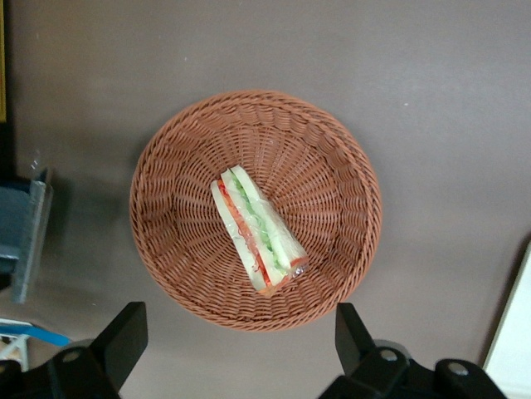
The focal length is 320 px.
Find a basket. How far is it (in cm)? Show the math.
Position in the image: (182, 166)
Edge pixels: (130, 211), (381, 211)
Size in the image = 381 - 130 = 251 px
Real size ~ 29.0 cm
Depth = focal length * real size / size in the image = 320 * 29.0 / 251 = 37.0 cm
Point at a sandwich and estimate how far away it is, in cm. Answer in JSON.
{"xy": [257, 241], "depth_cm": 32.7}
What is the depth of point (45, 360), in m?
0.517
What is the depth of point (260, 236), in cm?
32.9
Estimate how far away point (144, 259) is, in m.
0.398
